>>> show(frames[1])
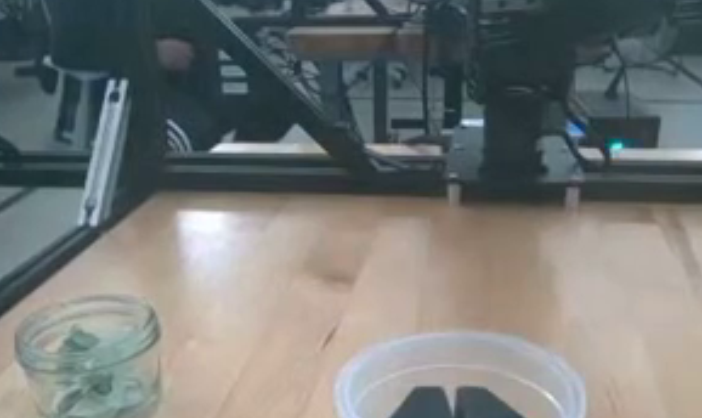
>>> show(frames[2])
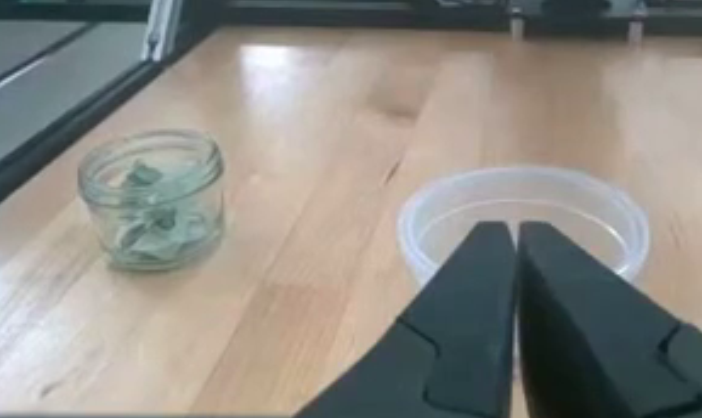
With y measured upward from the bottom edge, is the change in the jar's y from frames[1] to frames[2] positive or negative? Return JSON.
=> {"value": "positive"}
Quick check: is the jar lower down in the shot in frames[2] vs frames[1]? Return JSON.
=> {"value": "no"}
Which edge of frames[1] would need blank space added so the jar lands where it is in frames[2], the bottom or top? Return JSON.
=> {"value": "bottom"}
